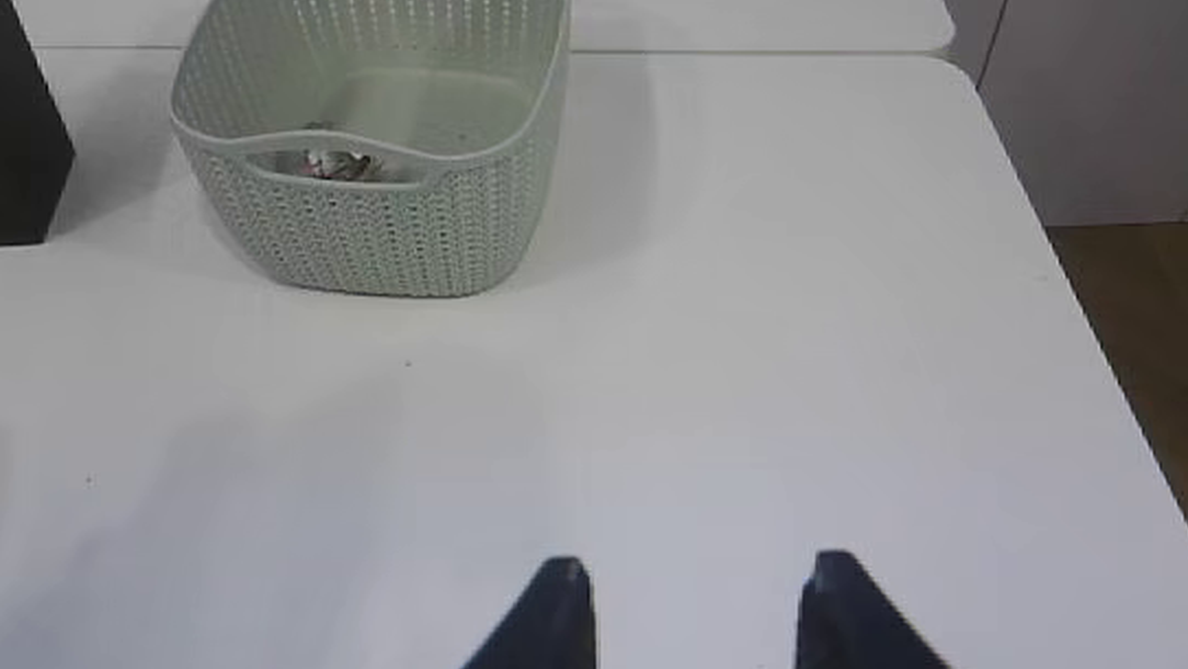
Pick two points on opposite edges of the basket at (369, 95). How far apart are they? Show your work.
True span ≈ 15.8 cm
Opposite edges: (179, 65), (559, 108)
Span in pixels = √((559 − 179)² + (108 − 65)²) = 382 px
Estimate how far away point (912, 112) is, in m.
0.63
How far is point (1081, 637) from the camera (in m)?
0.41
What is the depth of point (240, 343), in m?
0.47
